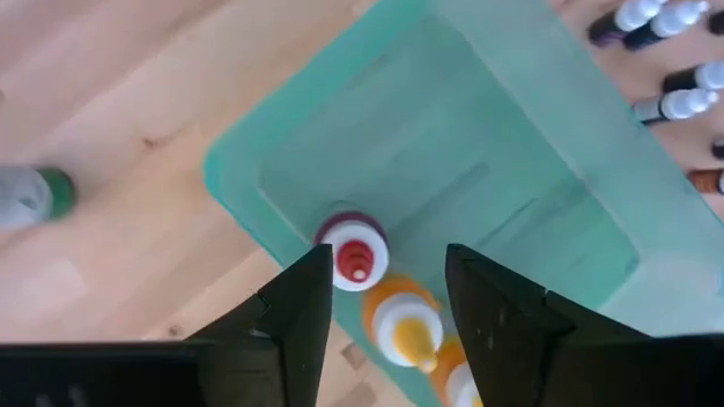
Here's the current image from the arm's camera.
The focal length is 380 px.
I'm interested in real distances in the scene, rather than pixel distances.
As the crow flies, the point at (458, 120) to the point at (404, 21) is 0.07 m.
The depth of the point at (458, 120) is 0.25 m.
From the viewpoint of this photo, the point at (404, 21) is 0.24 m away.
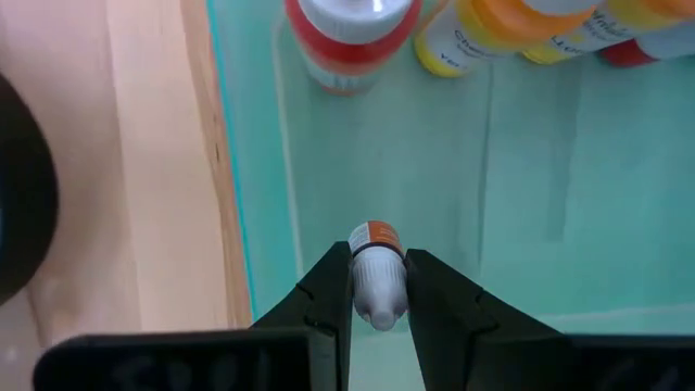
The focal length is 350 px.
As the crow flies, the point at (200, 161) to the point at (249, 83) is 0.04 m.
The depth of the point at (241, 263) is 0.18 m.
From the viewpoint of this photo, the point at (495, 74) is 0.17 m away.
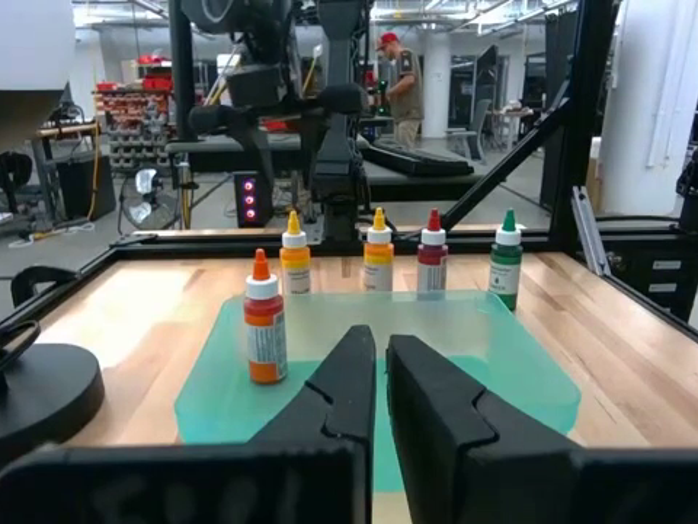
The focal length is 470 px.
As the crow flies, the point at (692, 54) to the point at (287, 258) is 3.88 m.
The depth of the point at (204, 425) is 0.32 m.
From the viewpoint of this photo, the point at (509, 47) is 4.54 m away.
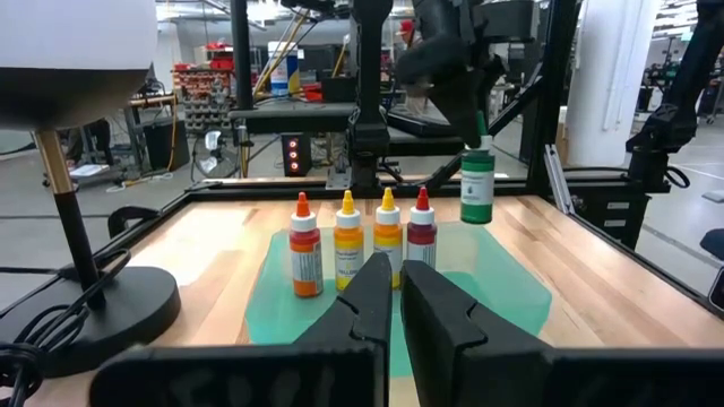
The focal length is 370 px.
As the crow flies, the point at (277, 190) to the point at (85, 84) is 0.52 m.
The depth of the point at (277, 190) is 0.82 m.
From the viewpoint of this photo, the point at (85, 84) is 0.31 m away.
